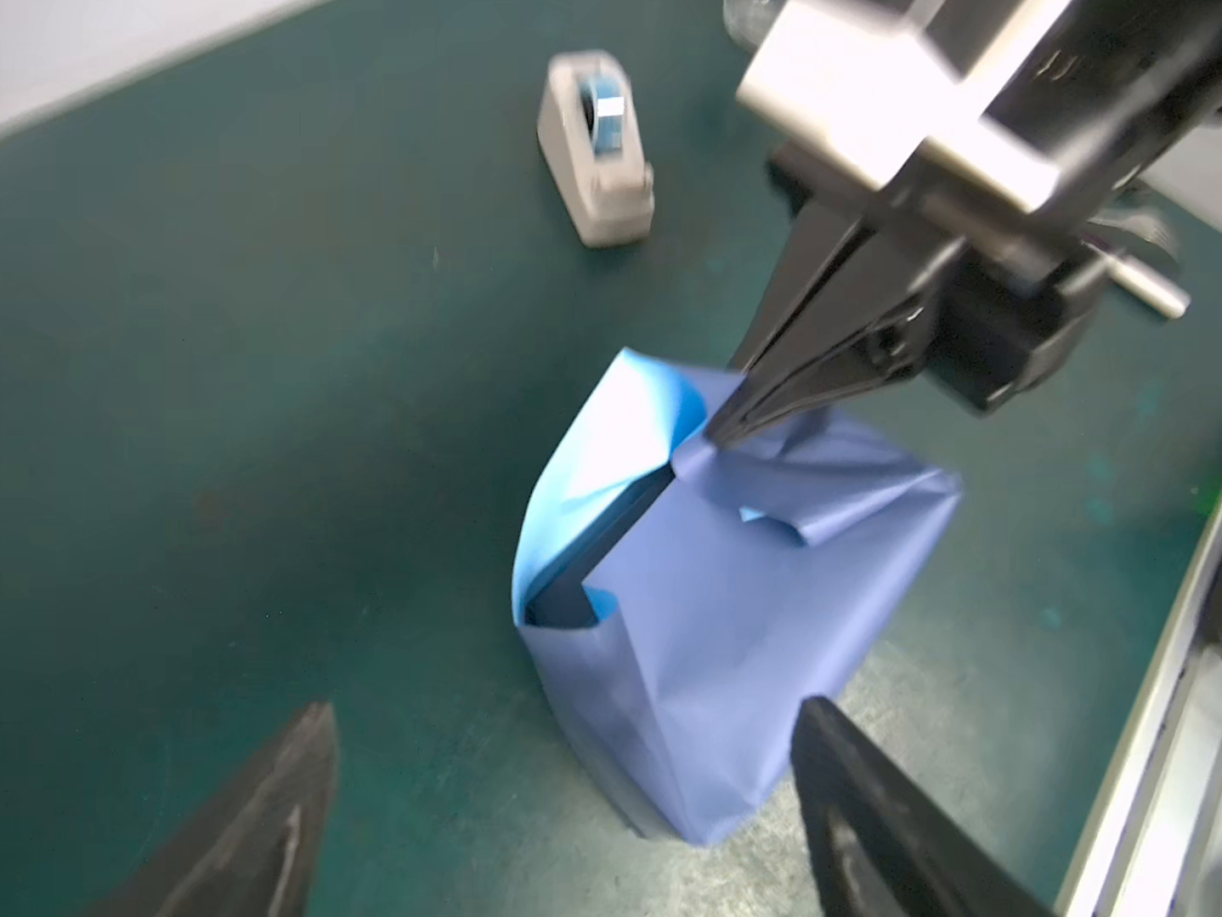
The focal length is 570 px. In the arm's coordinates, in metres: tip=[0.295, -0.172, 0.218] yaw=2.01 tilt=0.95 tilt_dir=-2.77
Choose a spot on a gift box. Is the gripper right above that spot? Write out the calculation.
Gift box: at (605, 528)
Where the gripper would land: (515, 736)
Offset right in the picture ≈ 0.022 m
Offset up in the picture ≈ 0.057 m
Picture right, in the arm's axes = (cos(yaw), sin(yaw)) = (cos(2.01), sin(2.01)) = (-0.425, 0.905)
Picture up, in the arm's axes = (-sin(yaw), cos(yaw)) = (-0.905, -0.425)
Move = offset right · picture right + offset up · picture up = 0.022 · (-0.425, 0.905) + 0.057 · (-0.905, -0.425) = (-0.061, -0.004) m
Target = tip + move = (0.295, -0.172) + (-0.061, -0.004) = (0.234, -0.176) m
Length of the move = √((-0.061)² + (-0.004)²) = 0.061 m
Lined up (within 0.02 m)? 0.061 ≥ 0.02, so no
